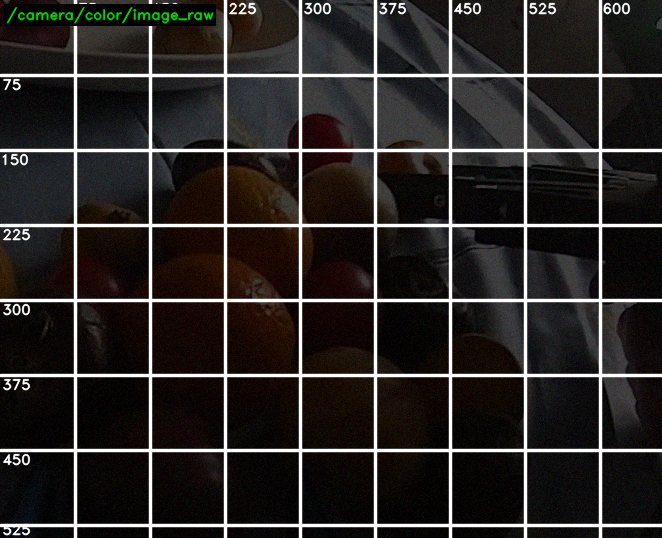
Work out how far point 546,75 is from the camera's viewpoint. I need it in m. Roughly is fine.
1.47 m
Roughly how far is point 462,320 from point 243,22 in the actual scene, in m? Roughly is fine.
0.21 m
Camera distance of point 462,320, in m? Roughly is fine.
0.20 m
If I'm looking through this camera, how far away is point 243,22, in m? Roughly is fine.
0.30 m
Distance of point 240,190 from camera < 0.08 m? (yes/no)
no
